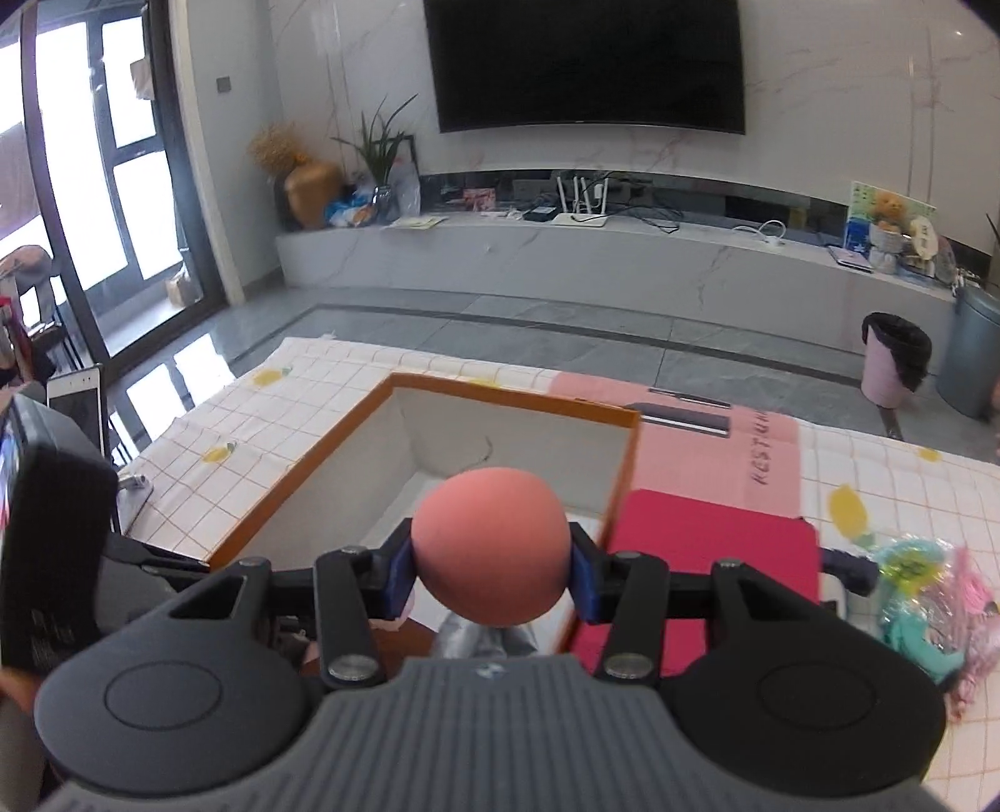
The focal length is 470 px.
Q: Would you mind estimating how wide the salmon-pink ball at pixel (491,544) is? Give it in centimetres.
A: Approximately 3.9 centimetres.
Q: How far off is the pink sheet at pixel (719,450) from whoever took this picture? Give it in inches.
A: Approximately 16.7 inches.
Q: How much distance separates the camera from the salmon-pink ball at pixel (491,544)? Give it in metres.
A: Approximately 0.107 metres.
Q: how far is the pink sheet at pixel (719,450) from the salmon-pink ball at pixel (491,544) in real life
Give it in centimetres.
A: Approximately 38.7 centimetres.
